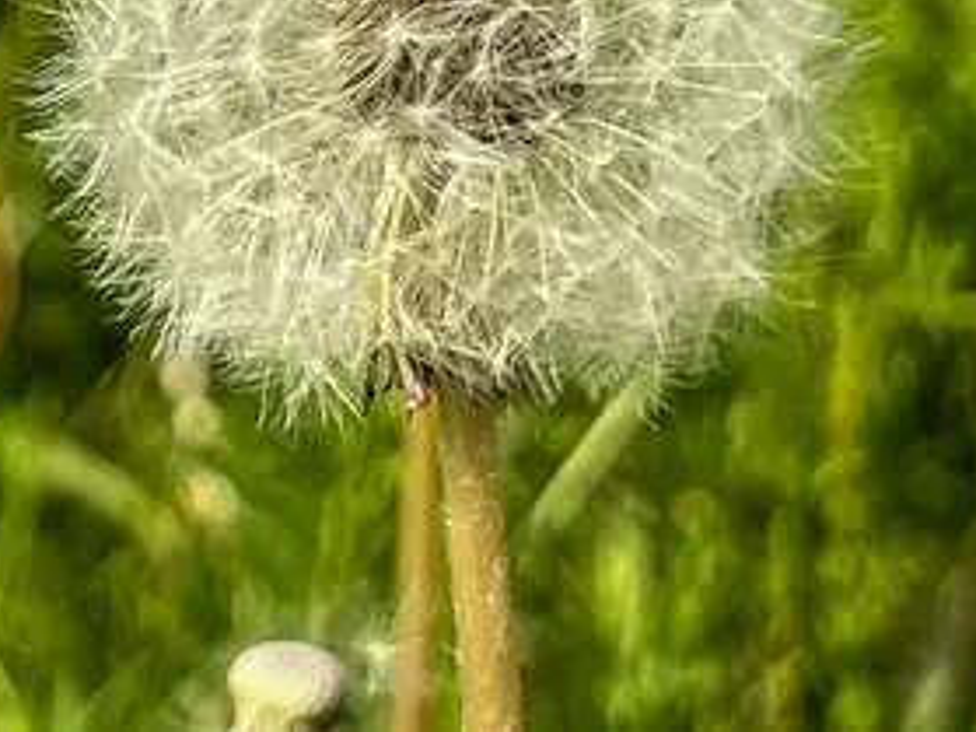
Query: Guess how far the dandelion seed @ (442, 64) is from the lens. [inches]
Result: I'd say 9.5 in.
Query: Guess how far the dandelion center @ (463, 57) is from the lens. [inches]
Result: I'd say 9.5 in.
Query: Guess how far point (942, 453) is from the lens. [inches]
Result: I'd say 16.1 in.
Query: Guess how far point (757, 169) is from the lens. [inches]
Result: I'd say 9.4 in.
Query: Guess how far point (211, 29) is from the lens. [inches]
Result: I'd say 9.9 in.
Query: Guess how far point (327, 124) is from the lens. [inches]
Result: I'd say 9.5 in.
